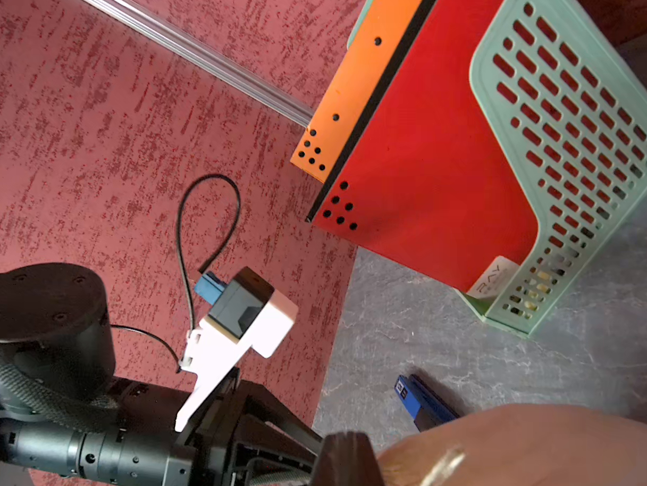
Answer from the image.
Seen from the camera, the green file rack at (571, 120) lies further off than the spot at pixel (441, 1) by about 50 millimeters.
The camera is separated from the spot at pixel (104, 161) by 694 millimeters.
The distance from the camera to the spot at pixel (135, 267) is 709 millimeters.
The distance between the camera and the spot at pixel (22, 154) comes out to 641 millimeters.
